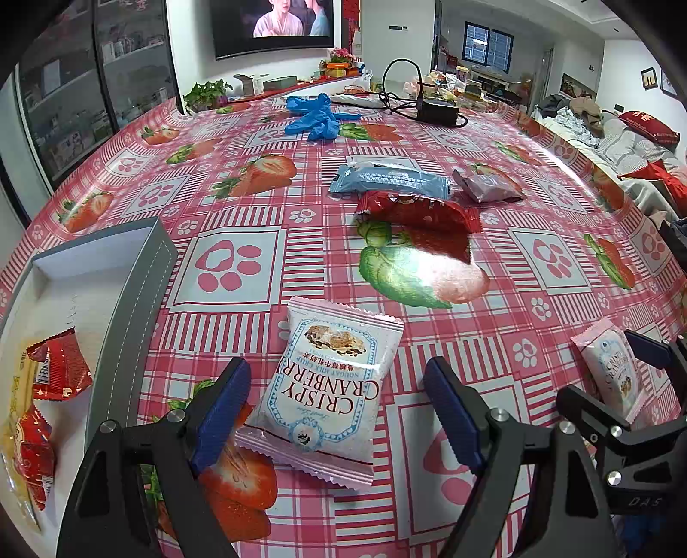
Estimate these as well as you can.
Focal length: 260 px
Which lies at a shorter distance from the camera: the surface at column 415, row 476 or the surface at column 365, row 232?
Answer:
surface at column 415, row 476
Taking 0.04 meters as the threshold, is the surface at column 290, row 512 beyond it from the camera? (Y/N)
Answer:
Y
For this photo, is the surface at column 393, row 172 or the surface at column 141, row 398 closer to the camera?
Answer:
surface at column 141, row 398
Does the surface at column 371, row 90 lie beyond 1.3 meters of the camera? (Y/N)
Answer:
Y
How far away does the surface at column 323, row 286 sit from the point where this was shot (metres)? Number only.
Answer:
0.146
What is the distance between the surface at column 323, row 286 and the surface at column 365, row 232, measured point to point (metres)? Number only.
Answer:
0.053
